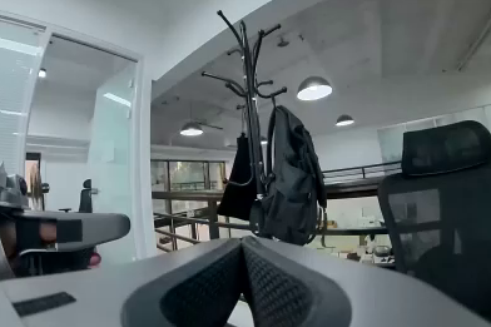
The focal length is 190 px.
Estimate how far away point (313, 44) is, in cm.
327.7
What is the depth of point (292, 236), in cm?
48.2
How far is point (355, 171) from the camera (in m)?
5.639
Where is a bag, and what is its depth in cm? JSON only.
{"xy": [296, 187], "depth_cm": 46.6}
